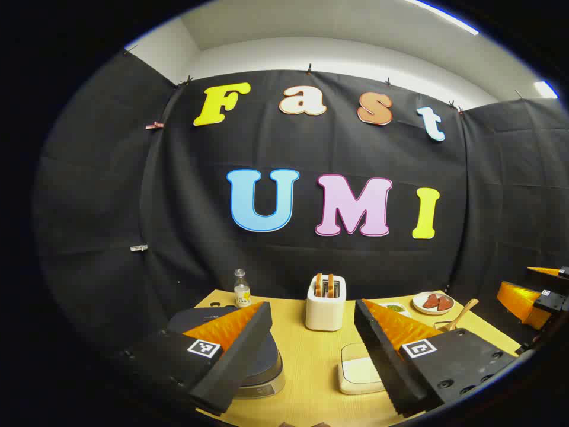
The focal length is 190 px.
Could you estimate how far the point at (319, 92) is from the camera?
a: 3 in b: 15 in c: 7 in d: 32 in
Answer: d
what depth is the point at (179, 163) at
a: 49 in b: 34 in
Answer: b
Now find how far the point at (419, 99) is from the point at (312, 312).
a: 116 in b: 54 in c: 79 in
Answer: b
